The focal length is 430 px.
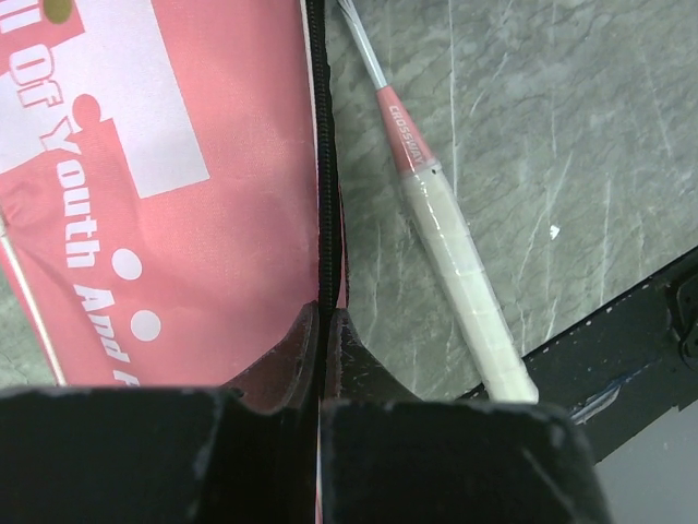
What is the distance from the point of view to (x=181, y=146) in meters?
0.180

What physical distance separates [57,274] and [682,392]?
1.491 ft

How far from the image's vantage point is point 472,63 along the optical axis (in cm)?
25.7

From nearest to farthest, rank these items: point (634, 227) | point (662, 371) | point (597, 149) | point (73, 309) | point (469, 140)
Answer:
1. point (73, 309)
2. point (469, 140)
3. point (597, 149)
4. point (634, 227)
5. point (662, 371)

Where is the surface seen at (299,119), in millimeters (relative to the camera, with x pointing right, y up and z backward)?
(-20, 59, -173)

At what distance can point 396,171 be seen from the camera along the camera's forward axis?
25.2cm

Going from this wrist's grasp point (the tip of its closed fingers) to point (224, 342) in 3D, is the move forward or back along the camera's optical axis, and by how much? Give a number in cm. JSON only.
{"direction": "forward", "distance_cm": 3.7}

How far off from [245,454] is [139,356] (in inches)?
6.82

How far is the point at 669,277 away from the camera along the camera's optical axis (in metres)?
0.333

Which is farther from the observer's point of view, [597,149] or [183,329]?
[597,149]

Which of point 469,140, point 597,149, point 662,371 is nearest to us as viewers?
point 469,140

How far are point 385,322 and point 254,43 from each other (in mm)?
168

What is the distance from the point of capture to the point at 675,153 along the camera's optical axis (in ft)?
1.041

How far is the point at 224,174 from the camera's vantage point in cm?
17.9

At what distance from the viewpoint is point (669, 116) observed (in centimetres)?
31.0

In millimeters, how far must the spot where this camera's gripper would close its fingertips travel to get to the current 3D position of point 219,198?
73

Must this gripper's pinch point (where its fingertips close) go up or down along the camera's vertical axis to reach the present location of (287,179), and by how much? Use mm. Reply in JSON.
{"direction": "up", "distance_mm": 52}

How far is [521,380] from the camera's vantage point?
27.6 centimetres

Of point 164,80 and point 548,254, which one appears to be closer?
point 164,80

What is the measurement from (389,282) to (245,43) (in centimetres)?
15.1

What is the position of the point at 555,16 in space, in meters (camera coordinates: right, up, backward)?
(0.133, 0.158, -0.270)

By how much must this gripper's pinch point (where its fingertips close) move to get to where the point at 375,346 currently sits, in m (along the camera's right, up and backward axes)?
(0.023, -0.033, -0.117)

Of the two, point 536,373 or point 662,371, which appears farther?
point 662,371

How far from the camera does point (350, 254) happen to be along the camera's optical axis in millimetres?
252

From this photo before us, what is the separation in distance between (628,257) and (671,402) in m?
0.137

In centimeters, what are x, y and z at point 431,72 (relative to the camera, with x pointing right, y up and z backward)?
(4.9, 11.3, -25.0)
